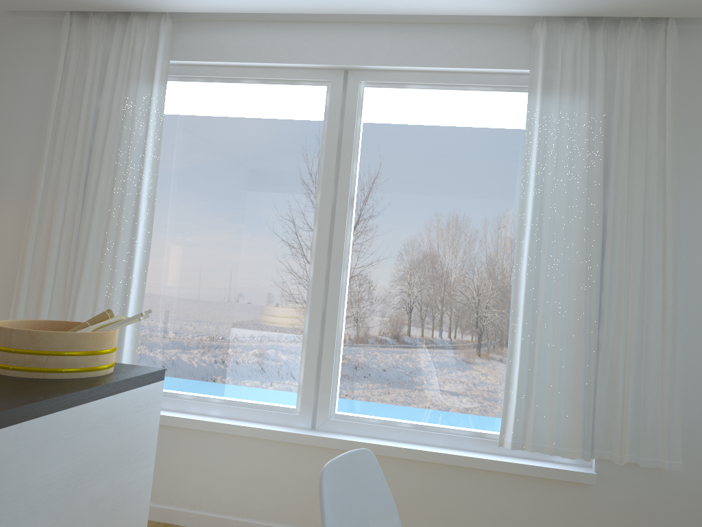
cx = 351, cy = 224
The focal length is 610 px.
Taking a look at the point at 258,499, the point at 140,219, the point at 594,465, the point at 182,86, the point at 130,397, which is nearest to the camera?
the point at 130,397

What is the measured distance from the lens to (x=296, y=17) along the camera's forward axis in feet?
10.9

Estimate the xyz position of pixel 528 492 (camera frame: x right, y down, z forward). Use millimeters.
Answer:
(839, 1259, 2861)

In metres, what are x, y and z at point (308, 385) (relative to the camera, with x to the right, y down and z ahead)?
(-0.22, 0.83, 3.15)

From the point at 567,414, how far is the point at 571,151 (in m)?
1.23

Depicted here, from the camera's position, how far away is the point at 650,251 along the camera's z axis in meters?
2.83

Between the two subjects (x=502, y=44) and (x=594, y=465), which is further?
(x=502, y=44)

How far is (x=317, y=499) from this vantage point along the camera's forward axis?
3.02m

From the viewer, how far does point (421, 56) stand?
3.18 m

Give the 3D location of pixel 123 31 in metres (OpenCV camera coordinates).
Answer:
(-1.29, -1.10, 3.45)

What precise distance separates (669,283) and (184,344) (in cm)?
247

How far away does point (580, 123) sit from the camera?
9.64ft

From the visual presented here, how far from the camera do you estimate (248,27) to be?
3.37m

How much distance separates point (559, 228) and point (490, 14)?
1.12m

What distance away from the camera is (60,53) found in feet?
11.3

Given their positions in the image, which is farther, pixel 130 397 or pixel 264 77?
pixel 264 77

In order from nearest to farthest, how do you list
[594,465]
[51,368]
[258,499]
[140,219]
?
[51,368] → [594,465] → [258,499] → [140,219]

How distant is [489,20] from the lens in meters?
3.13

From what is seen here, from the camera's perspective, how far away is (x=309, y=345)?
125 inches

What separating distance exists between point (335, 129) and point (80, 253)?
1.53 meters

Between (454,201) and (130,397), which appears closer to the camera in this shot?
(130,397)

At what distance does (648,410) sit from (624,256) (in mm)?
701

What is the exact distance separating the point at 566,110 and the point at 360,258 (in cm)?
127
